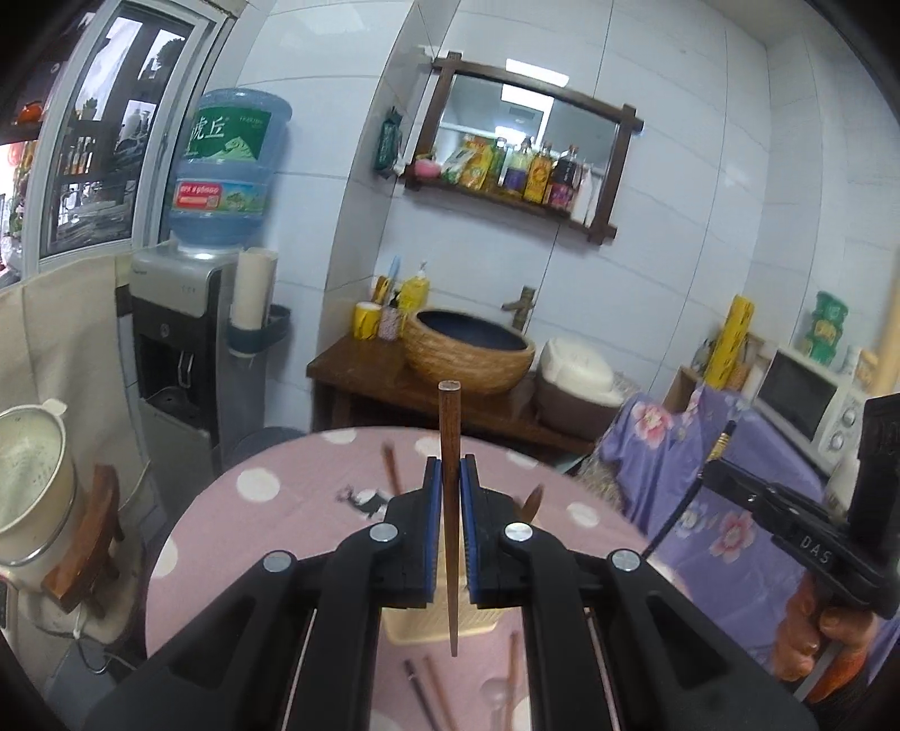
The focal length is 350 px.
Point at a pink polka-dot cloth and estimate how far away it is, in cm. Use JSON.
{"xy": [301, 496], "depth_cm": 46.3}
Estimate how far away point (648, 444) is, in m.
0.819
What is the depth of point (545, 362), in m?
0.880
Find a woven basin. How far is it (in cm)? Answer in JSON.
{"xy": [473, 351], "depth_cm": 83.4}
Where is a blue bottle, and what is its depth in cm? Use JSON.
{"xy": [226, 168], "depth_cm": 52.7}
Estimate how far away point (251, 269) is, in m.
0.607
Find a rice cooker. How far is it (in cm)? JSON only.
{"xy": [579, 399], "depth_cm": 78.8}
